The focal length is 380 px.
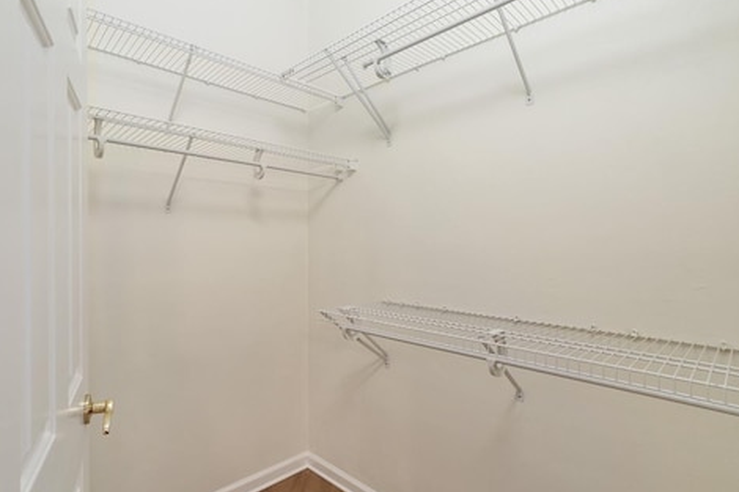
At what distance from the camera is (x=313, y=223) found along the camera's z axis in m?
1.97

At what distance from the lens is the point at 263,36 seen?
180 cm

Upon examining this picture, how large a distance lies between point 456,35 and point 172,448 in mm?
1948

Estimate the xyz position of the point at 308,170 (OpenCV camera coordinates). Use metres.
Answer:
(-0.31, -0.39, 1.92)

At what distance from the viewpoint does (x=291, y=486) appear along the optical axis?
72.6 inches

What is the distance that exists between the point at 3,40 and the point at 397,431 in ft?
5.49

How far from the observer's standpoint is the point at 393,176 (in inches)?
63.6

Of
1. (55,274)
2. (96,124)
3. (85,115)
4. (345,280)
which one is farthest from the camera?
(345,280)

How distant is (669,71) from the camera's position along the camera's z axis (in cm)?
100

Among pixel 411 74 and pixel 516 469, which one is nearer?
pixel 516 469

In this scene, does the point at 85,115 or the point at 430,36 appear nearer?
the point at 85,115

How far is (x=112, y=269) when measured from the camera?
1.39m

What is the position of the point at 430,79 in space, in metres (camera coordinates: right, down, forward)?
(0.23, -0.65, 1.49)

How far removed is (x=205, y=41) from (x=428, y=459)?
1960mm

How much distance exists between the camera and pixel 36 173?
0.47 m

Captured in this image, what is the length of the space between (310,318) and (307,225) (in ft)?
1.60

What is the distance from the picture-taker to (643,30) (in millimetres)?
1030

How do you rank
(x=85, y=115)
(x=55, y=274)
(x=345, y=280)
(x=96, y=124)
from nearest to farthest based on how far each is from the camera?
(x=55, y=274) → (x=85, y=115) → (x=96, y=124) → (x=345, y=280)

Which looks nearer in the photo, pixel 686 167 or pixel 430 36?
pixel 686 167

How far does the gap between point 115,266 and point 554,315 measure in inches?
60.2

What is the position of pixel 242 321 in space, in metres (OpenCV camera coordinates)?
(-0.59, 0.34, 1.76)

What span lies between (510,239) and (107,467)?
1.65 metres

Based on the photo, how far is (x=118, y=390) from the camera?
4.61ft
